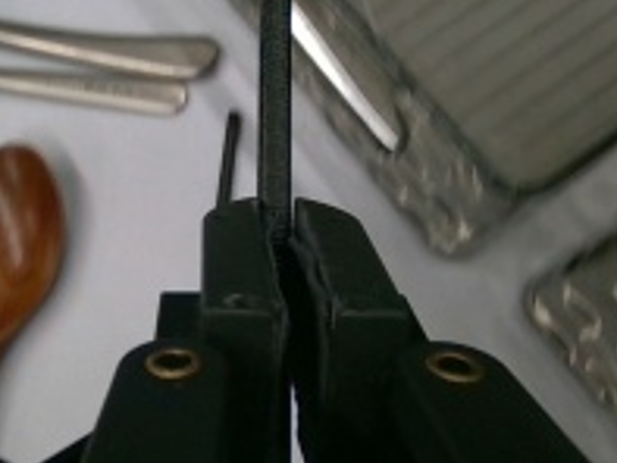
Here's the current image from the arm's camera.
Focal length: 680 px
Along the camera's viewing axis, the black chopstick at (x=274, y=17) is 11.7 cm out.
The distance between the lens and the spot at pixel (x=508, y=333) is 23.0 cm.
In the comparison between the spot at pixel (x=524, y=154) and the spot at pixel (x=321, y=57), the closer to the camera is the spot at pixel (x=321, y=57).
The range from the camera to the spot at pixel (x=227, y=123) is 24.6 cm.
